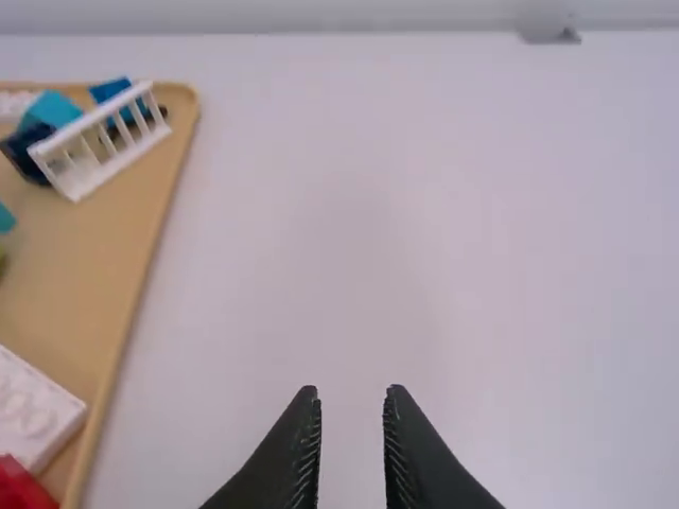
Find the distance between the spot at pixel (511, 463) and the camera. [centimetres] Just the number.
18.6
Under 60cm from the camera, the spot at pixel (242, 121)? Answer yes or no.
yes
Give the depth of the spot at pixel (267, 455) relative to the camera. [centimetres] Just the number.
7.1
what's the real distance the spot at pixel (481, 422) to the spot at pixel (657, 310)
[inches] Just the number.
5.2
